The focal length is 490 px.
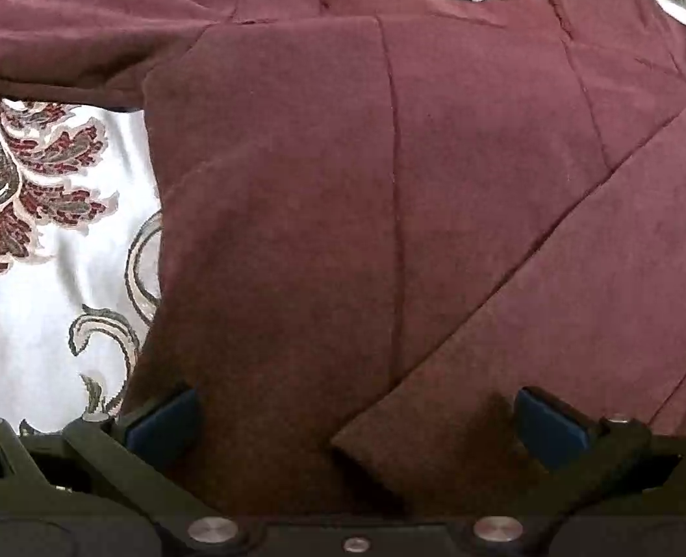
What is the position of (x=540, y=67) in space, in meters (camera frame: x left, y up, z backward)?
(-0.124, 0.134, -0.269)

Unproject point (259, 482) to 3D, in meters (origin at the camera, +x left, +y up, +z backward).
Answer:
(0.025, -0.061, -0.136)

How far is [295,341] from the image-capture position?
0.17 metres

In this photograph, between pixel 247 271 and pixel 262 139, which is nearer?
pixel 247 271

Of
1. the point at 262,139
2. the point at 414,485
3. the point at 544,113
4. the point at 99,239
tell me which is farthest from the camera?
the point at 544,113

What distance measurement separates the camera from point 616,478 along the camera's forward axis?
0.07 m

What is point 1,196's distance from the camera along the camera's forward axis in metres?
0.18

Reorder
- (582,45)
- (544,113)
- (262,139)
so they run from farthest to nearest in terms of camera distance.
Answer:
(582,45) > (544,113) > (262,139)

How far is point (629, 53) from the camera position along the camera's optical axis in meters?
0.29

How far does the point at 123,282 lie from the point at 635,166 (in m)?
0.26

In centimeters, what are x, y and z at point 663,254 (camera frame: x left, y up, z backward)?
(-15.7, 1.2, -20.1)

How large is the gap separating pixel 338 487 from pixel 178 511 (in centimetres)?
8.2

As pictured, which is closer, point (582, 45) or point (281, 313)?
point (281, 313)

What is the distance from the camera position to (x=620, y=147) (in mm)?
235

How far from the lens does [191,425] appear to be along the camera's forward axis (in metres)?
0.13

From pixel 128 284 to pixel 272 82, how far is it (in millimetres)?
129

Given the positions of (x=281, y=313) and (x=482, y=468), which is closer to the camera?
(x=482, y=468)

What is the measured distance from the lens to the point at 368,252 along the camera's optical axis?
0.19 m

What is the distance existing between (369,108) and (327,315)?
0.12 metres

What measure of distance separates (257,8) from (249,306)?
8.85 inches

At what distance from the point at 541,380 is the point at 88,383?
0.533 feet

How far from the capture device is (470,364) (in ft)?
0.54

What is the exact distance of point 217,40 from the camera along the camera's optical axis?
9.46 inches
